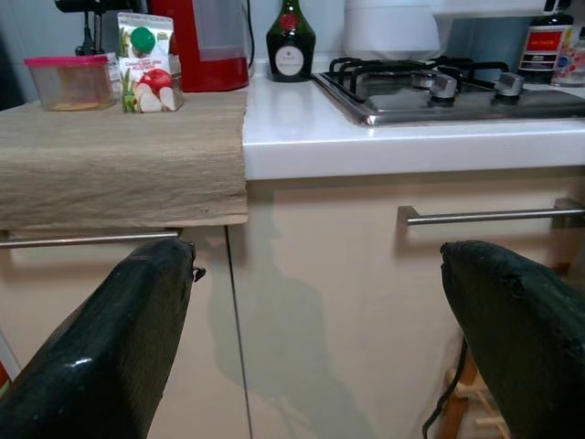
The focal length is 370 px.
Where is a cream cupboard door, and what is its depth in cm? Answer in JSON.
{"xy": [366, 302], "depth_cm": 43.5}
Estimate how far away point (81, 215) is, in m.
0.337
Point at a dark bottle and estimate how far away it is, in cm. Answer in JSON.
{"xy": [290, 41], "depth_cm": 69.1}
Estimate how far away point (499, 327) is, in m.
0.076
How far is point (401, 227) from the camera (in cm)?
39.0
